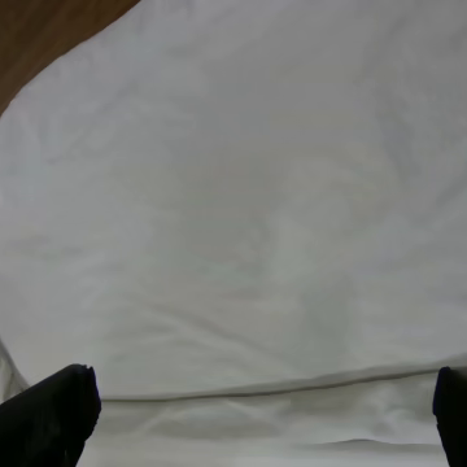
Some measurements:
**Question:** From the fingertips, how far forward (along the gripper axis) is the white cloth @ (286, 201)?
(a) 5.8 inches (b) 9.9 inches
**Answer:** (a) 5.8 inches

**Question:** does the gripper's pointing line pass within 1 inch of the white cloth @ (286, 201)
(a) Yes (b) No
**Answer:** (a) Yes

